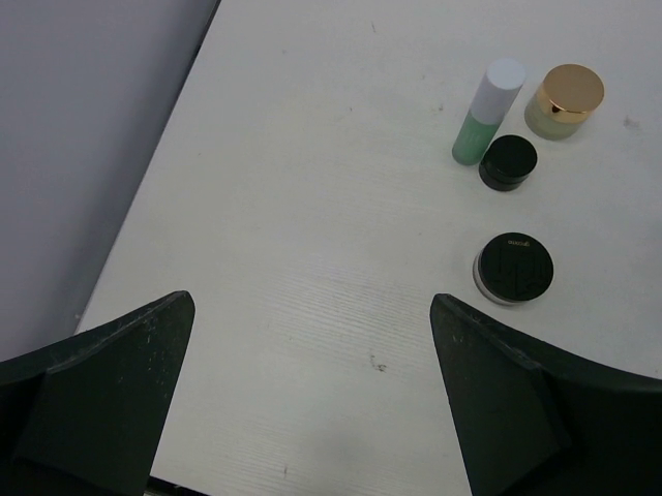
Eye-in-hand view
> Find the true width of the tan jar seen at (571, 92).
5.1 centimetres
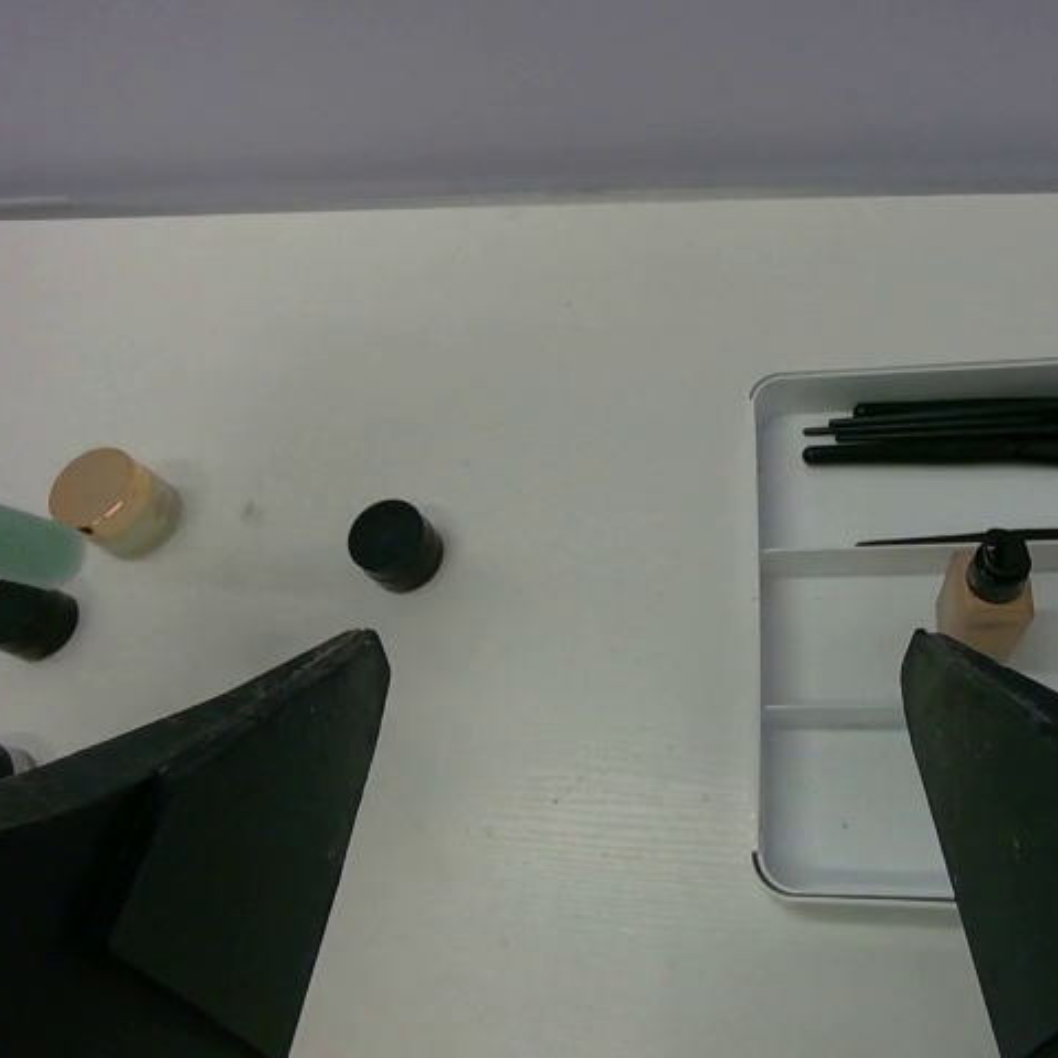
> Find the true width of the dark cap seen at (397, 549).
5.3 centimetres
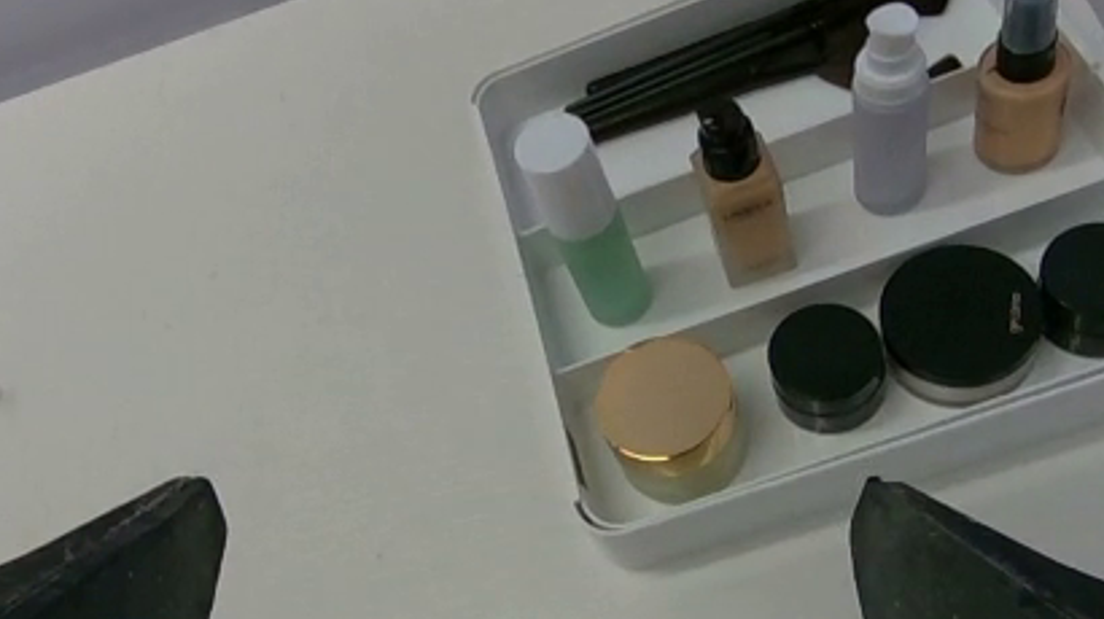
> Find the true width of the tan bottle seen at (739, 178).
3.2 centimetres
